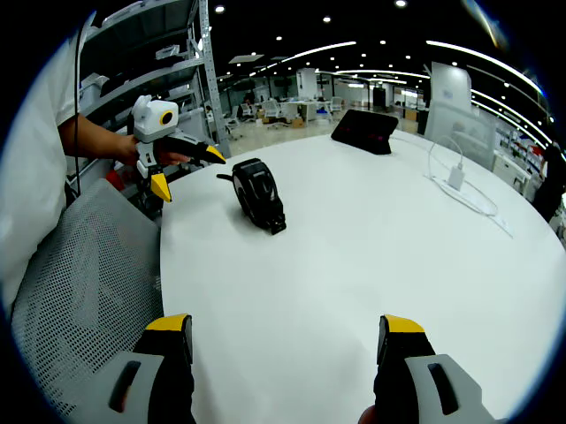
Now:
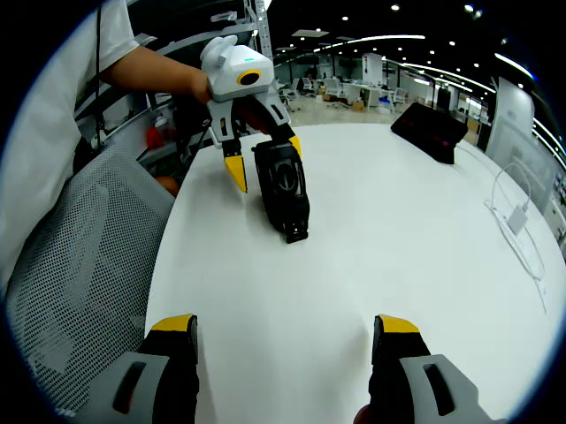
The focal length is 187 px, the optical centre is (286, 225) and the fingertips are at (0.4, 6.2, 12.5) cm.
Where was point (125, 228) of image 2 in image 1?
[121, 255]
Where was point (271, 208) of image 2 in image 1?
[254, 211]
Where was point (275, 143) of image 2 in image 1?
[250, 161]
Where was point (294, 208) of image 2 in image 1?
[272, 206]
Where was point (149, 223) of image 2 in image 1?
[142, 250]
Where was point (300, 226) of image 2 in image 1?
[279, 219]
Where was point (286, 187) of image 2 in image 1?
[265, 191]
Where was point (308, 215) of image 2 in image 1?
[282, 212]
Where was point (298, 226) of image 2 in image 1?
[277, 220]
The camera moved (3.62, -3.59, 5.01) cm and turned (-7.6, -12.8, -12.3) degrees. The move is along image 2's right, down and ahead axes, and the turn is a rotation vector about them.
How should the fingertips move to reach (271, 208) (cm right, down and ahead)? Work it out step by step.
Match in image 1: (254, 211)
Lens distortion: small
With the camera's turn undone = (254, 211) rotated by (7.6, 12.8, 12.3) degrees = (302, 184)
Parallax in x = 302 - 271 = 31 px
Pixels from centre = 302 - 286 = 16 px
Depth = (focal length * move right - pixels from centre * move ahead) / parallax = (187 * 3.62 - 16 * 5.01) / 31 = (676.94 - 80.16) / 31 = 596.78 / 31 = 19.3 cm
Right of the camera = (x - centre x) * depth / focal length = (271 - 286) * 19.3 / 187 = -1.5 cm
Down from the camera = (y - centre y) * depth / focal length = (208 - 225) * 19.3 / 187 = -1.8 cm
Offset = (right, down, depth) - fingertips = (-1.5, -1.8, 19.3) - (0.4, 6.2, 12.5) = (-1.9, -8.0, 6.8) cm
Would the fingertips close on that exact spot? no
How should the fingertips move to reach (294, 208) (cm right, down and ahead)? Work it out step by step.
Match in image 1: (272, 206)
Lens distortion: small
With the camera's turn undone = (272, 206) rotated by (7.6, 12.8, 12.3) degrees = (321, 182)
Parallax in x = 321 - 294 = 27 px
Pixels from centre = 321 - 286 = 35 px
Depth = (focal length * move right - pixels from centre * move ahead) / parallax = (187 * 3.62 - 35 * 5.01) / 27 = (676.94 - 175.35) / 27 = 501.59 / 27 = 18.6 cm
Right of the camera = (x - centre x) * depth / focal length = (294 - 286) * 18.6 / 187 = 0.8 cm
Down from the camera = (y - centre y) * depth / focal length = (208 - 225) * 18.6 / 187 = -1.7 cm
Offset = (right, down, depth) - fingertips = (0.8, -1.7, 18.6) - (0.4, 6.2, 12.5) = (0.4, -7.9, 6.1) cm
Would the fingertips close on that exact spot? no
